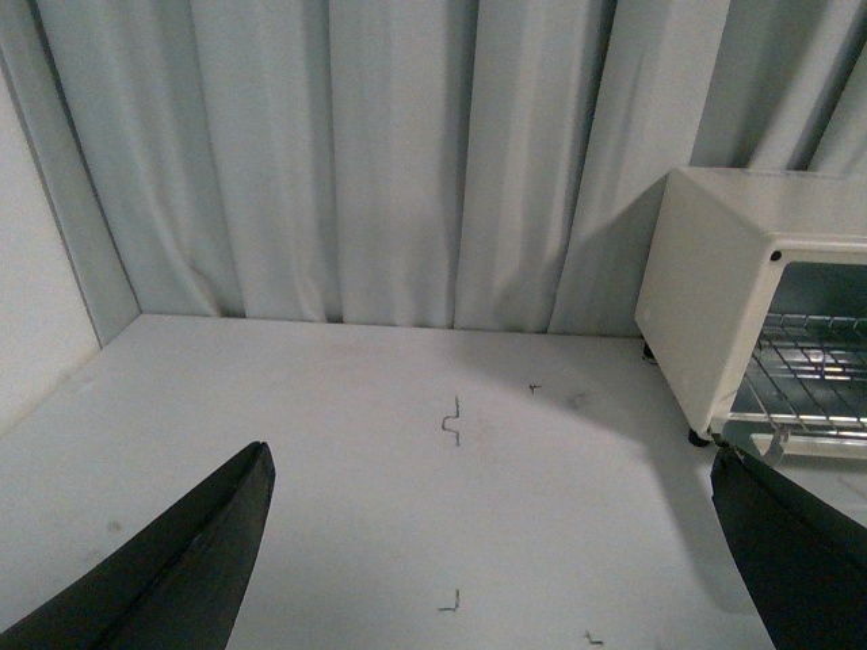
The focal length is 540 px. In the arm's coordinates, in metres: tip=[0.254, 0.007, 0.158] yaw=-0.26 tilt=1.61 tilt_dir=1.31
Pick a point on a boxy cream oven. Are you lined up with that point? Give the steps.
Boxy cream oven: at (751, 314)
Going straight down, the gripper lands: below the image
Offset right in the image ≈ 0.227 m
Offset up in the image ≈ 0.267 m
Image right, in the arm's axes = (cos(yaw), sin(yaw)) = (cos(-0.26), sin(-0.26)) = (0.966, -0.257)
Image up, in the arm's axes = (-sin(yaw), cos(yaw)) = (0.257, 0.966)
Move = offset right × image right + offset up × image up = 0.227 × (0.966, -0.257) + 0.267 × (0.257, 0.966) = (0.288, 0.200) m
New position = tip + move = (0.254, 0.007) + (0.288, 0.200) = (0.542, 0.207) m
Distance to move = √(0.288² + 0.200²) = 0.351 m
Lined up (within 0.02 m)? 0.351 ≥ 0.02, so no
